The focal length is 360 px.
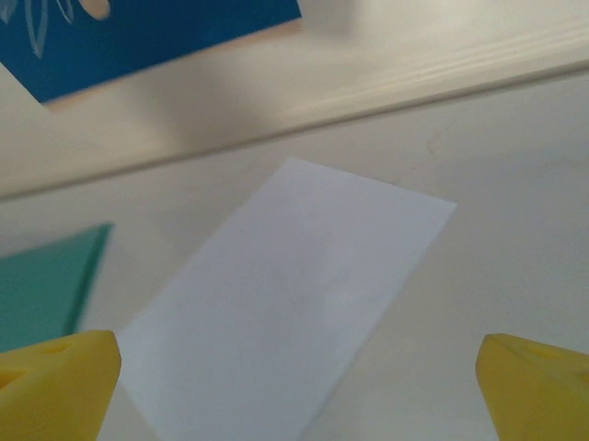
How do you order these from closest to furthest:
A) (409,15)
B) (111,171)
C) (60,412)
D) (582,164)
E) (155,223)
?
(60,412)
(582,164)
(409,15)
(155,223)
(111,171)

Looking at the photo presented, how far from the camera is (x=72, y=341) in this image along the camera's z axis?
8.3 cm

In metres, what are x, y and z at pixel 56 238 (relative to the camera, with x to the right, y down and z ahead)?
(-0.343, 0.026, 0.521)

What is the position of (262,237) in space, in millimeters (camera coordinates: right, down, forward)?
(-31, 18, 375)

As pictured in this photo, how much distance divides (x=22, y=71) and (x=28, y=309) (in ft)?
1.076

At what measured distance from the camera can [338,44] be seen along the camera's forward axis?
0.415m

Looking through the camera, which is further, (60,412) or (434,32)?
(434,32)

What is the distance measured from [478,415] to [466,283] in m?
0.091

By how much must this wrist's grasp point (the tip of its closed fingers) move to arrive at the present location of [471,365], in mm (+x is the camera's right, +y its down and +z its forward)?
(115, 60, 138)

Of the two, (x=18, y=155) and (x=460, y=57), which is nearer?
(x=460, y=57)

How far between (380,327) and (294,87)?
32.2cm

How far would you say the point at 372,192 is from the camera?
365 millimetres

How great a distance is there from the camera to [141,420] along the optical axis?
0.937 ft

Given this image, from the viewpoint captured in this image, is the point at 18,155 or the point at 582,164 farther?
the point at 18,155

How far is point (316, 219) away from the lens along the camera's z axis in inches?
14.44

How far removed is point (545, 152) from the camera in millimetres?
324

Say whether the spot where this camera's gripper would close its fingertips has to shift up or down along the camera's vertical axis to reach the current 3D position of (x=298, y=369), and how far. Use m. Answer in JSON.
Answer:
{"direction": "down", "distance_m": 0.078}

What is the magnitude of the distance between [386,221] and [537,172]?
5.39 inches

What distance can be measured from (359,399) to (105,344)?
200 mm

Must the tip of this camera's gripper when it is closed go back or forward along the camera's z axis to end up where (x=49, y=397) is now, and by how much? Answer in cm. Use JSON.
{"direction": "back", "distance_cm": 2.4}

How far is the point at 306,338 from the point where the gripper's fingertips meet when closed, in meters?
0.199

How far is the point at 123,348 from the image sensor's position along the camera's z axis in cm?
34.0

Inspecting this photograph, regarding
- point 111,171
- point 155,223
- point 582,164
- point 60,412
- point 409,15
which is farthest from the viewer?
point 111,171

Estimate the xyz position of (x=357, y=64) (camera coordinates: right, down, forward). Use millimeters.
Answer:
(77, -186, 429)

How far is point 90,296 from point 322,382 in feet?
0.965

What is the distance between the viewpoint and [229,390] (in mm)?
278

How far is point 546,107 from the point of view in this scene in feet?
1.192
